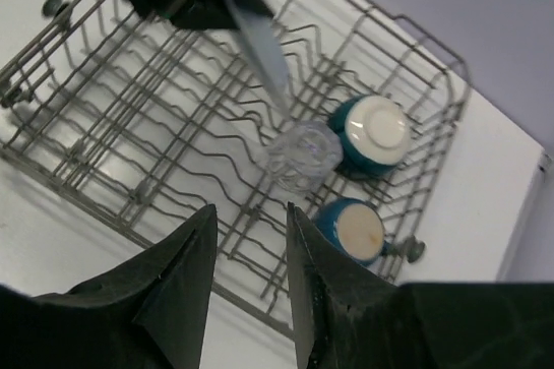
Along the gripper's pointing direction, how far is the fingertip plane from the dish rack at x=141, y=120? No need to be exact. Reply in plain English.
The dish rack at x=141, y=120 is 269 mm ahead.
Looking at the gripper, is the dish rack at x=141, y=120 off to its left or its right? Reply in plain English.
The dish rack at x=141, y=120? left.
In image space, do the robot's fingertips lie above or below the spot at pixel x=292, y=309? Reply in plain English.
In the picture, the robot's fingertips are above the spot at pixel x=292, y=309.
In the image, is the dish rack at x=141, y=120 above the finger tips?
Yes.
